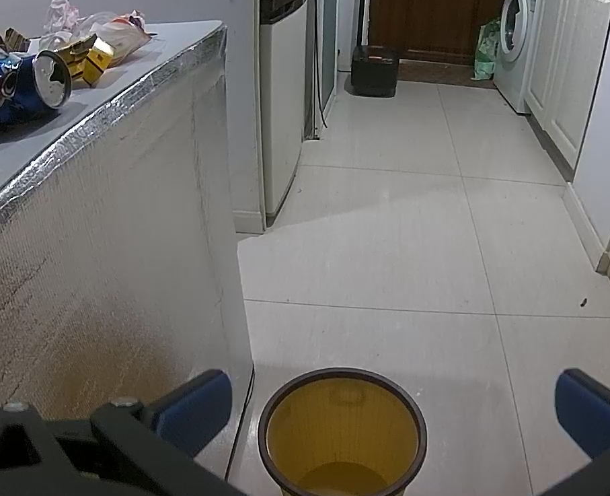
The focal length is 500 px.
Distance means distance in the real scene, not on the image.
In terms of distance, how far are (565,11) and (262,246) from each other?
1569mm

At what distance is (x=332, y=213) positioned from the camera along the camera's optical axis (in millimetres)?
1684

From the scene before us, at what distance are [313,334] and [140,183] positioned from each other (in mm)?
803

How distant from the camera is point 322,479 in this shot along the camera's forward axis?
87.2 cm

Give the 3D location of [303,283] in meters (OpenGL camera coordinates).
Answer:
(-0.004, -0.098, -1.385)

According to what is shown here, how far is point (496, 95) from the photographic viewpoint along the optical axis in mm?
2744

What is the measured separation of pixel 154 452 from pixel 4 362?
29.4 cm

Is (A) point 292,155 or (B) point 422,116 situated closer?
(A) point 292,155

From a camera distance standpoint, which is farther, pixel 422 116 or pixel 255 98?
pixel 422 116

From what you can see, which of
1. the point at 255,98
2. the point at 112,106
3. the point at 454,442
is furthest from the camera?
the point at 255,98

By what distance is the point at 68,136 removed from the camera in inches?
14.06

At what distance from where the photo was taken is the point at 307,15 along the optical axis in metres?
1.713

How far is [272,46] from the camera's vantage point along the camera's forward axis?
1.285 meters

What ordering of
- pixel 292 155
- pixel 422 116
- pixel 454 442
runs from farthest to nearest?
pixel 422 116
pixel 292 155
pixel 454 442

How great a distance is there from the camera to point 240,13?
1.201 metres

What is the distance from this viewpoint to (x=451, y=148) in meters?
2.107

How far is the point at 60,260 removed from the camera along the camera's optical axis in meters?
0.368

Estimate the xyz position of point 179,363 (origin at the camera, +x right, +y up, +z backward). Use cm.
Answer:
(-17.1, -15.1, -64.3)

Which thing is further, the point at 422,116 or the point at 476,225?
the point at 422,116

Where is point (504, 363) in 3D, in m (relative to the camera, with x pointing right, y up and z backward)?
(0.472, -0.281, -1.110)

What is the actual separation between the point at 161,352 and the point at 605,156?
143.3cm

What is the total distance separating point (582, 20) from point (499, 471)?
5.427ft

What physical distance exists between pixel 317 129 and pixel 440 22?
1.508m
